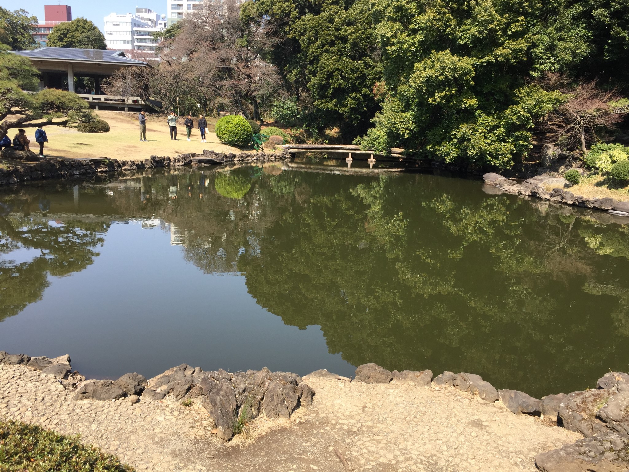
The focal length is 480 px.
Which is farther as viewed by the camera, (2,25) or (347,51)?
(347,51)

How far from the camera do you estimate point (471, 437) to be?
16.1ft

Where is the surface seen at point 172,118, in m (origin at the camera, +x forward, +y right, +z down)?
(27.52, -8.15, -6.76)

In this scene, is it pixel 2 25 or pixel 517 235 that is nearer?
pixel 517 235

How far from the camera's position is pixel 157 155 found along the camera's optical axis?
24.6 m

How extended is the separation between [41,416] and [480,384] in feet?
15.9

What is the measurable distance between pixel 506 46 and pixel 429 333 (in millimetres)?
15891

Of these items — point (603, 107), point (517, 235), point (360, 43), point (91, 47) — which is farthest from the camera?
point (91, 47)

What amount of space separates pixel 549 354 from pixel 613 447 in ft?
10.6

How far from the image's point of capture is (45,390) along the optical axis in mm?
5277

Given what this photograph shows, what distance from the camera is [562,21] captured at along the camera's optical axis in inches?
795

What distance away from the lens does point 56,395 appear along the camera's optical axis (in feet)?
17.0

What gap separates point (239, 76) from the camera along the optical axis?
3397cm

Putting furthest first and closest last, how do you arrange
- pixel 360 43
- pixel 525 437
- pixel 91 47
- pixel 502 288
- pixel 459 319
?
pixel 91 47, pixel 360 43, pixel 502 288, pixel 459 319, pixel 525 437

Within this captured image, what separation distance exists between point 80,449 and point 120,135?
1072 inches

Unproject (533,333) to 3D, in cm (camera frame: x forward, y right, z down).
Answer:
(793, 363, 162)

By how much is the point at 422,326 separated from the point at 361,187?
1367 centimetres

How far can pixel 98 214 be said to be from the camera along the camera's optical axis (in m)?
14.4

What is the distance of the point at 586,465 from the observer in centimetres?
415

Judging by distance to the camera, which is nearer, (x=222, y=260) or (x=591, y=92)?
(x=222, y=260)

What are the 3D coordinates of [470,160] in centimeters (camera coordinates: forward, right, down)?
(2281, 745, -360)

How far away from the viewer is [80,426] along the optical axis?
4.65 meters

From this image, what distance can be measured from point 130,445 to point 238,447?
1.00 m
